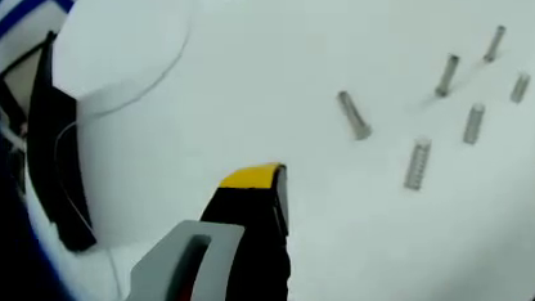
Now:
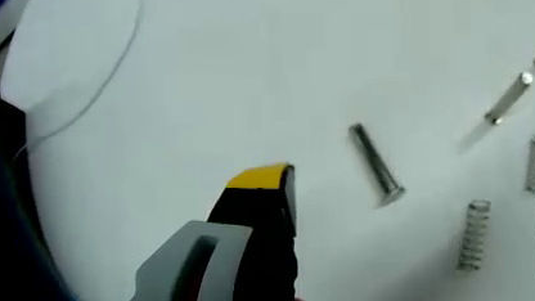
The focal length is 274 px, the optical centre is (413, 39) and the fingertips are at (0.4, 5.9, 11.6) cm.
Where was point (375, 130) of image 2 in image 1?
[356, 96]
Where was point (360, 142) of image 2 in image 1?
[345, 103]
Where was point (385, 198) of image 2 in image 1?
[359, 136]
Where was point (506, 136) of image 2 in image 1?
[451, 105]
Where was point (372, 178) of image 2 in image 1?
[351, 124]
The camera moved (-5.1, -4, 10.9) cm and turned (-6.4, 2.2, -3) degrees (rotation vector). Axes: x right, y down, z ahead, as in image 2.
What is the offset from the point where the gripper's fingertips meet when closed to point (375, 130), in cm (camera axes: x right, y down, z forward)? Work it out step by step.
Same point in image 1: (356, 96)
Lens distortion: small
Corrected for the turn = (356, 96) rotated by (6.4, -2.2, 3) degrees = (344, 62)
Shift in y = 62 − 130 = -68 px
Pixels from centre = 62 − 39 = 23 px
Depth = (focal length × move down − pixels from centre × move ahead) / shift = (274 × (-4) − 23 × 10.9) / (-68) = (-1096 − 250.7) / (-68) = -1346.7 / (-68) = 19.8 cm
Right of the camera ≈ -2.9 cm
Down from the camera ≈ 6.9 cm
Offset = (right, down, depth) − fingertips = (-2.9, 6.9, 19.8) − (0.4, 5.9, 11.6) = (-3.3, 1.0, 8.2) cm
Between the fingers? no
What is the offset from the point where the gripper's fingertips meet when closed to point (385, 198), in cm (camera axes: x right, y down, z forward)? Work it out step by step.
Same point in image 1: (359, 136)
Lens distortion: too large to triangulate
Estimated depth ≈ 15.9 cm
Right of the camera ≈ -1.9 cm
Down from the camera ≈ 10.6 cm
Offset = (right, down, depth) − fingertips = (-1.9, 10.6, 15.9) − (0.4, 5.9, 11.6) = (-2.3, 4.7, 4.3) cm
Between the fingers? no
